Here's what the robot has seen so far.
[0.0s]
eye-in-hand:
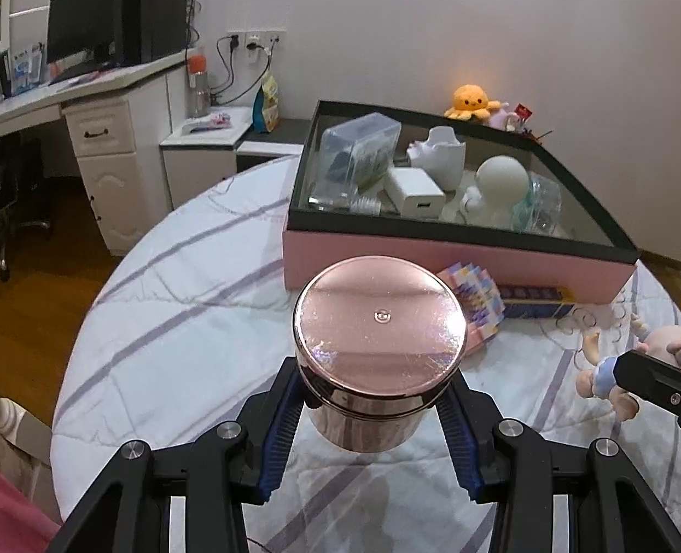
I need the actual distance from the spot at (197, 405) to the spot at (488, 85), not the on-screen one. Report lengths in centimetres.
Around 147.9 centimeters.

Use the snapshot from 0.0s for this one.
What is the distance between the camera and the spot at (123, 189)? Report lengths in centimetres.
Around 98.0 centimeters.

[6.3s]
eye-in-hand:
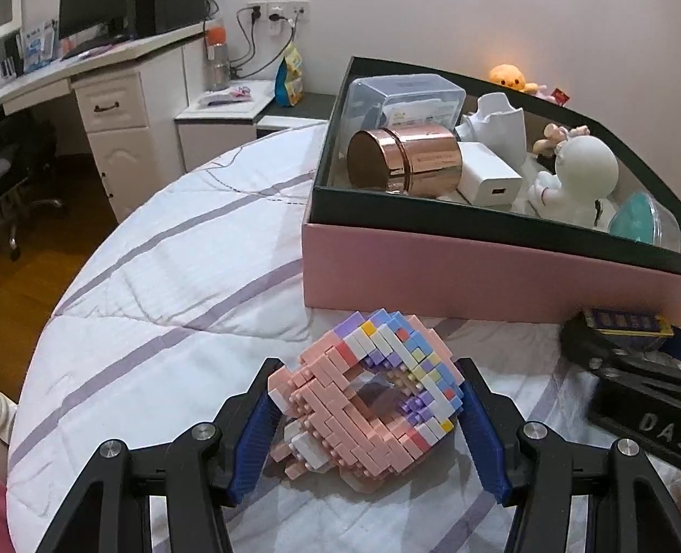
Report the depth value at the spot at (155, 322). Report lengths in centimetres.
Around 13.1 centimeters.

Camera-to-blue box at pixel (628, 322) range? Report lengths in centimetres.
Around 12.7 centimeters.

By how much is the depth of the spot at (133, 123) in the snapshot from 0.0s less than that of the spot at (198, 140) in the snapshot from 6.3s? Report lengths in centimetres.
17.8 centimeters.

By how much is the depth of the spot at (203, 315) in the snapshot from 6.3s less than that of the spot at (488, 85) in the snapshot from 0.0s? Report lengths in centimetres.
100.6 centimeters.

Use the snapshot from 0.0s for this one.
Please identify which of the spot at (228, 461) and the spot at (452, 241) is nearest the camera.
The spot at (228, 461).

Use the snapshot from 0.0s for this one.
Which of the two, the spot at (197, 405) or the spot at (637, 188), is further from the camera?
The spot at (637, 188).

